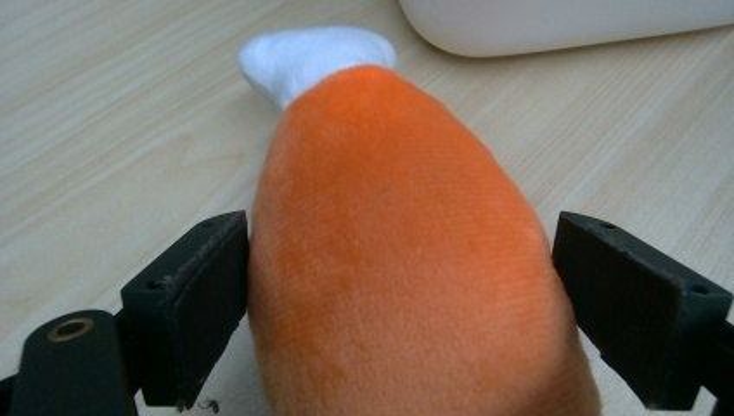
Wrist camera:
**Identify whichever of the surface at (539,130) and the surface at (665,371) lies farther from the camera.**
surface at (539,130)

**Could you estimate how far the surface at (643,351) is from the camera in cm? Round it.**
7

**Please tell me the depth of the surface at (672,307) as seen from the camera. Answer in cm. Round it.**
6

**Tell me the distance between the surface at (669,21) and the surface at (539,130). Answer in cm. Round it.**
7

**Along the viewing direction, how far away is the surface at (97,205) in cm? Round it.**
13

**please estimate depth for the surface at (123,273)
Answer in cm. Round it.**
12

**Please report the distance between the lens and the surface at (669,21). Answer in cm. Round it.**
14

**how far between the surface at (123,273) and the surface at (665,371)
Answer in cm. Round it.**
15

